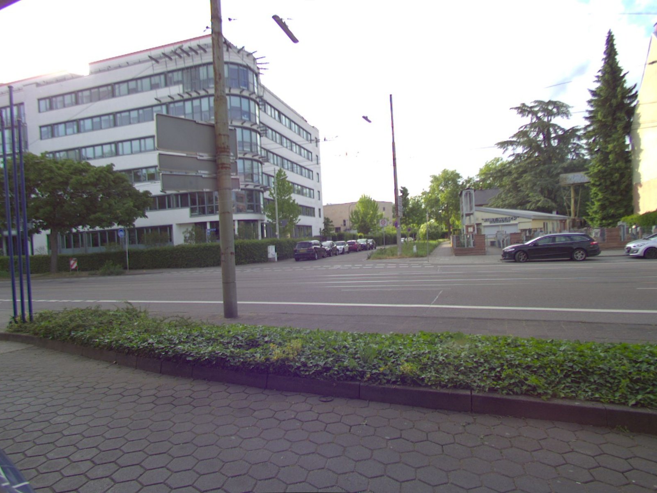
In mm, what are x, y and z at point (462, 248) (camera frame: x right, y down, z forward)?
(9593, 132, 29913)

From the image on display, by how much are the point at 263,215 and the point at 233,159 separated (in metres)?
32.3

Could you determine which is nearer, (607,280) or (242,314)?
(242,314)

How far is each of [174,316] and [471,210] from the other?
25.9 meters

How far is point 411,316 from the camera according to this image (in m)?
9.32

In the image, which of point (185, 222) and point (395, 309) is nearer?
point (395, 309)

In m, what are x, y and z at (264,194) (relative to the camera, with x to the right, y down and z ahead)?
(-8.06, -6.27, 50.96)

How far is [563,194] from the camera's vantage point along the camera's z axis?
221ft

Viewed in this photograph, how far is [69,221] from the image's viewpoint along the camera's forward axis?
3042 cm

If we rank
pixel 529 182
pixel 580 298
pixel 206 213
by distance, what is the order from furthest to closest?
pixel 529 182 > pixel 206 213 > pixel 580 298

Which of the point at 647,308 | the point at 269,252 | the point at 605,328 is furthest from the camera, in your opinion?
the point at 269,252

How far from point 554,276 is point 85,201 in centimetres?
3048

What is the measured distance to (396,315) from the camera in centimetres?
944

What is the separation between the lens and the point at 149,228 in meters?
42.9

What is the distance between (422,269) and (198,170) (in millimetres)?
15213

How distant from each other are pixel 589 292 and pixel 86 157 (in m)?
49.5

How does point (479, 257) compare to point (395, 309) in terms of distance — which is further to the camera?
point (479, 257)

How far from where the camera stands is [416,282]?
15.2m

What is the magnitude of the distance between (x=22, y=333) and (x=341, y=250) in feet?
122

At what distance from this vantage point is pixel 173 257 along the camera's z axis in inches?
1280

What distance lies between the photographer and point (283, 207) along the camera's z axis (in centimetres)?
4108

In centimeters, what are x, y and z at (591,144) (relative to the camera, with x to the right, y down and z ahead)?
(2544, -965, 4081)

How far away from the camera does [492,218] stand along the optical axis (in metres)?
43.2
